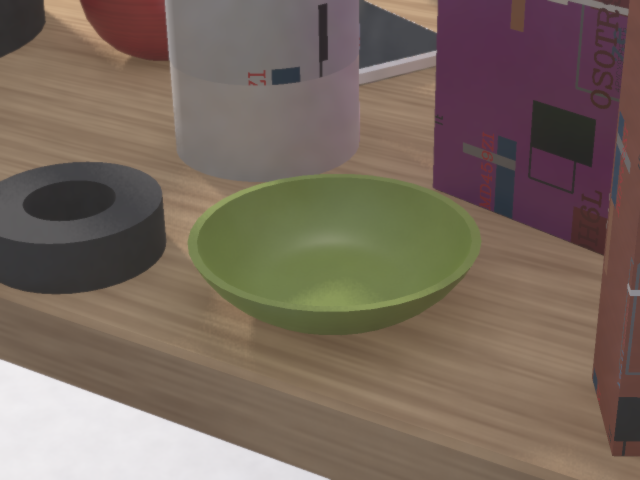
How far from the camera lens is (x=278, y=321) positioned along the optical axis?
1.232 feet

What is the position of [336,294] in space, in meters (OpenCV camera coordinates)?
(0.005, 0.018, 0.409)

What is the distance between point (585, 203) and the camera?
0.434 m

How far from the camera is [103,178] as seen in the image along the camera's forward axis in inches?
17.91

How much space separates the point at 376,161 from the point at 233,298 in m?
0.149

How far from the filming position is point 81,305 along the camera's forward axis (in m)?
0.414

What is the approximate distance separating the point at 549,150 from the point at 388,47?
184 mm

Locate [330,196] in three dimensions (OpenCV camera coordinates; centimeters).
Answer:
(0.4, -1.5, 44.4)

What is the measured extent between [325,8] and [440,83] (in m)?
0.051

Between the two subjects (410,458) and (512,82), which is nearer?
(410,458)

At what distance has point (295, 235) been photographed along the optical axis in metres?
0.438

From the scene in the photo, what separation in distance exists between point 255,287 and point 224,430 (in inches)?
1.92

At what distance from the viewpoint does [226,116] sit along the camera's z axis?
484mm

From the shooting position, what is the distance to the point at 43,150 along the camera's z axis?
52.5 cm

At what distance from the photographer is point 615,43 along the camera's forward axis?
1.321 ft

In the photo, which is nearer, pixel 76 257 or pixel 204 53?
pixel 76 257

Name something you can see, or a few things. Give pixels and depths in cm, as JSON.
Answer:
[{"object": "bowl", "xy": [334, 251], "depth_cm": 43.5}]

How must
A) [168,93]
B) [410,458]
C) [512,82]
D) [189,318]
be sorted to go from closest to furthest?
[410,458]
[189,318]
[512,82]
[168,93]
